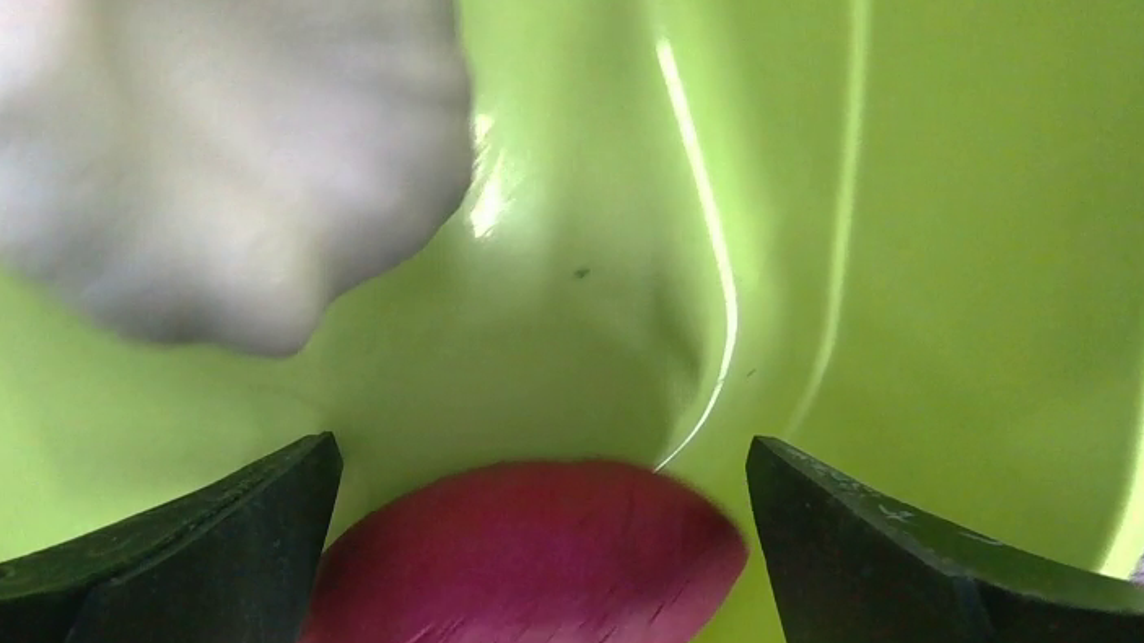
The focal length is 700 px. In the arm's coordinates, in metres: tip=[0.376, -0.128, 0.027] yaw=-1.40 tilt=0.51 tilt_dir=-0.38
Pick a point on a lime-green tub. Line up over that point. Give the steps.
Lime-green tub: pixel (964, 209)
Going straight down, the gripper lands at: (540, 450)
Gap right in the image ≈ 0.055 m
Gap up in the image ≈ 0.056 m
Image right, in the arm's axes = (cos(yaw), sin(yaw)) = (cos(-1.40), sin(-1.40)) = (0.170, -0.985)
Image up, in the arm's axes = (-sin(yaw), cos(yaw)) = (0.985, 0.170)
Move = gap right × image right + gap up × image up = 0.055 × (0.170, -0.985) + 0.056 × (0.985, 0.170) = (0.065, -0.045) m
Target = tip + move = (0.376, -0.128) + (0.065, -0.045) = (0.441, -0.173) m
Distance to move = √(0.065² + (-0.045)²) = 0.079 m
Lined up before moving (within 0.02 m)? 0.079 ≥ 0.02, so no
